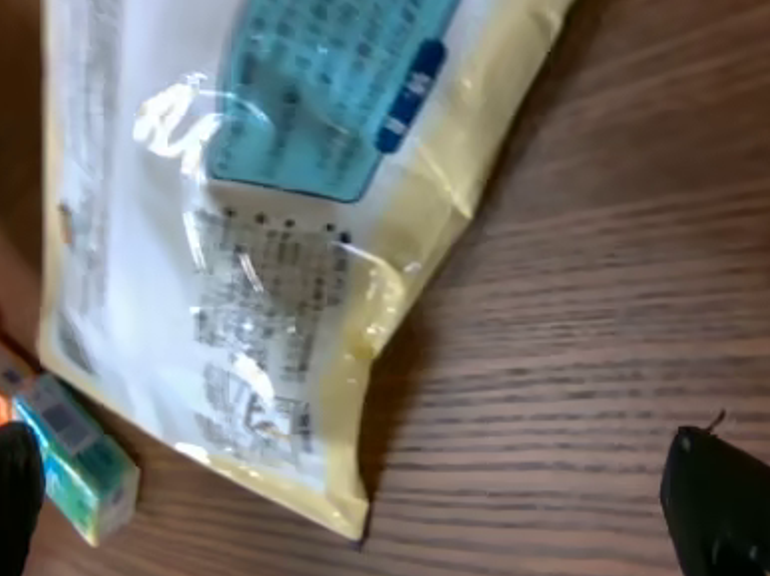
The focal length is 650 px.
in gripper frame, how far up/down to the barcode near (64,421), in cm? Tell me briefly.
It's 15 centimeters down in the gripper's frame.
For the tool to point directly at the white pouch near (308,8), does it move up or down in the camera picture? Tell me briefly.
Up, in the image.
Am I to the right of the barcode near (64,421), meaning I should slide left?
yep
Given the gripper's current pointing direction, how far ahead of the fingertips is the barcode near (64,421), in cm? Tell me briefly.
About 17 centimeters.
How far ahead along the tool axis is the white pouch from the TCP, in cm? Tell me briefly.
Something like 5 centimeters.
